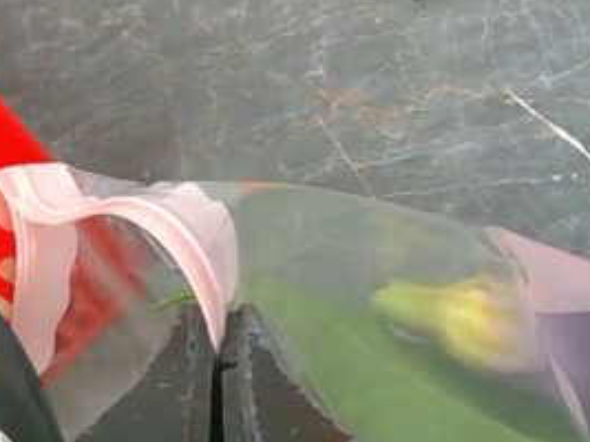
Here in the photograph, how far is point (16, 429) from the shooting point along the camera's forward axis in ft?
0.436

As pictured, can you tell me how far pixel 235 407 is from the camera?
0.102 metres

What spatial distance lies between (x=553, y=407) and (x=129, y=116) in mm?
274

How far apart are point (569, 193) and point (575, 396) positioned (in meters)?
0.115

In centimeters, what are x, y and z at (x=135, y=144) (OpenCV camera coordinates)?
(-8.3, -3.9, 48.7)

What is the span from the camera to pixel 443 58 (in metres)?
0.455

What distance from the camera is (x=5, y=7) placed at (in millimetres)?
556

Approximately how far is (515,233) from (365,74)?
0.111 metres

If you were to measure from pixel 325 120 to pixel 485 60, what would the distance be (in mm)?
79

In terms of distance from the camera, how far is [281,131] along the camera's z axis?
0.466 meters

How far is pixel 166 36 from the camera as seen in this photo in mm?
510

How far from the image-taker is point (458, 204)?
0.424 meters

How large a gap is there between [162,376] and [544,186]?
33.1cm

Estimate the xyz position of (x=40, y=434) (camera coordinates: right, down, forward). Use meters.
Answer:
(-0.037, 0.031, 0.137)

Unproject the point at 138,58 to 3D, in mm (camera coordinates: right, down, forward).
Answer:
(-85, -88, 510)

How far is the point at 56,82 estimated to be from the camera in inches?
20.53

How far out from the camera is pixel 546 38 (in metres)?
0.443
